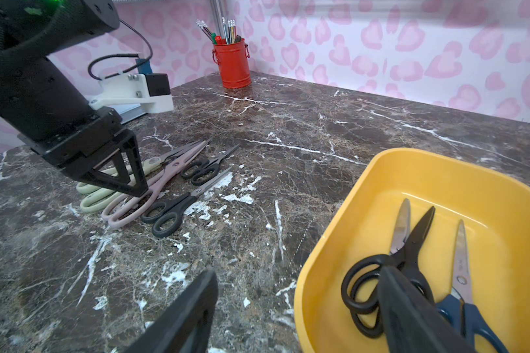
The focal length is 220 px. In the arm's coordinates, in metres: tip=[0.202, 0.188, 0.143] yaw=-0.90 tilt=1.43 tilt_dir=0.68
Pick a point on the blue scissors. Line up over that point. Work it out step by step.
Blue scissors: at (458, 310)
Spot straight below the gripper: (301, 345)
Error right in the picture ≈ 0.134 m
Error up in the picture ≈ 0.038 m
Picture right, in the arm's axes = (cos(yaw), sin(yaw)) = (cos(-0.90), sin(-0.90)) = (0.622, -0.783)
Picture up, in the arm's axes = (-sin(yaw), cos(yaw)) = (0.783, 0.622)
Move = error right × picture right + error up × picture up = 0.134 × (0.622, -0.783) + 0.038 × (0.783, 0.622) = (0.113, -0.081) m
Target = tip + move = (0.202, 0.188) + (0.113, -0.081) = (0.315, 0.107) m
Distance to move = √(0.113² + (-0.081)²) = 0.139 m
Already lined up (within 0.02 m)? 0.139 ≥ 0.02, so no
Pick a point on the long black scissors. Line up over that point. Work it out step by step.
Long black scissors: at (408, 242)
Spot straight below the gripper: (301, 345)
Error right in the picture ≈ 0.113 m
Error up in the picture ≈ 0.096 m
Picture right, in the arm's axes = (cos(yaw), sin(yaw)) = (cos(-0.90), sin(-0.90)) = (0.622, -0.783)
Picture up, in the arm's axes = (-sin(yaw), cos(yaw)) = (0.783, 0.622)
Move = error right × picture right + error up × picture up = 0.113 × (0.622, -0.783) + 0.096 × (0.783, 0.622) = (0.145, -0.029) m
Target = tip + move = (0.202, 0.188) + (0.145, -0.029) = (0.347, 0.159) m
Distance to move = √(0.145² + (-0.029)²) = 0.148 m
Already lined up (within 0.02 m)? 0.148 ≥ 0.02, so no
